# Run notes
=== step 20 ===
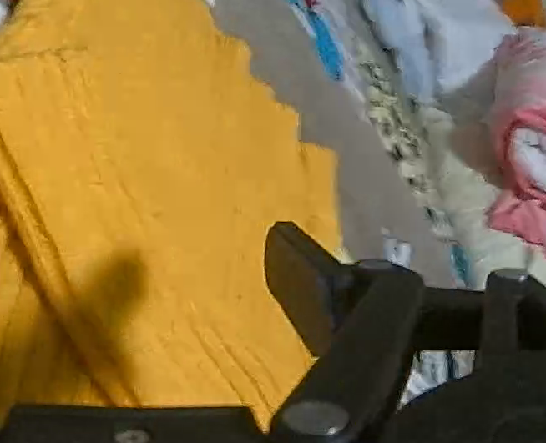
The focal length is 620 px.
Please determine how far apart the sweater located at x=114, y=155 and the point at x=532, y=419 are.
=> Around 184 millimeters
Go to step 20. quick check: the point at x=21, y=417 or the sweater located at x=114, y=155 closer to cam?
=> The point at x=21, y=417
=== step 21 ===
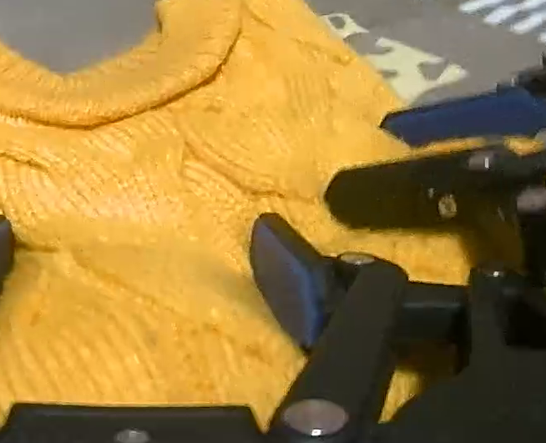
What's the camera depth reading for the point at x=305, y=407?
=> Around 69 millimeters
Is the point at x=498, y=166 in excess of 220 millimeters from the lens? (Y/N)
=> N
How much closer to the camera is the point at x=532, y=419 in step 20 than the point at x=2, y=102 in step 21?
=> 101 millimeters
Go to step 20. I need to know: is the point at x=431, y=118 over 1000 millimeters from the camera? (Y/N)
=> Y
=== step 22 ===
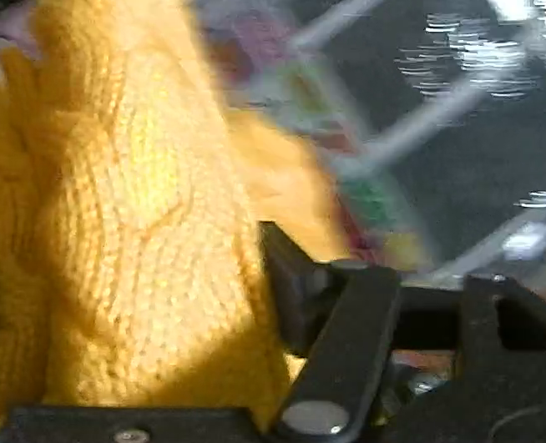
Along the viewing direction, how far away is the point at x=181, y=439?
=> Around 64 millimeters
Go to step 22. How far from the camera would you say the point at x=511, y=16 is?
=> Around 1664 millimeters
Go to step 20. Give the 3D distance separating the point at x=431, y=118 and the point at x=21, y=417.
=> Around 1230 millimeters
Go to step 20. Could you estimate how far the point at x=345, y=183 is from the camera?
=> Around 570 millimeters
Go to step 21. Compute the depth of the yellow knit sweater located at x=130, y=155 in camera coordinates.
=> Around 166 millimeters
